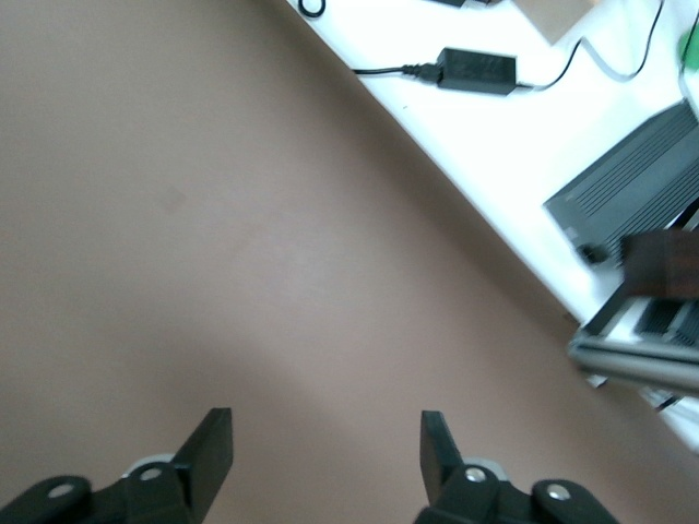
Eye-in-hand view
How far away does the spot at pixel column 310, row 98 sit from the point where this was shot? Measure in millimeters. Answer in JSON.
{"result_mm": 530}
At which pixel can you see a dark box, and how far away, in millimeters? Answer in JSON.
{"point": [634, 185], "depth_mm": 551}
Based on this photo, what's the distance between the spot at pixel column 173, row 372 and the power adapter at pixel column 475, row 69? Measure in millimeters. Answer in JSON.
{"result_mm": 530}
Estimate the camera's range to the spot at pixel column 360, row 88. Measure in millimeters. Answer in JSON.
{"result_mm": 543}
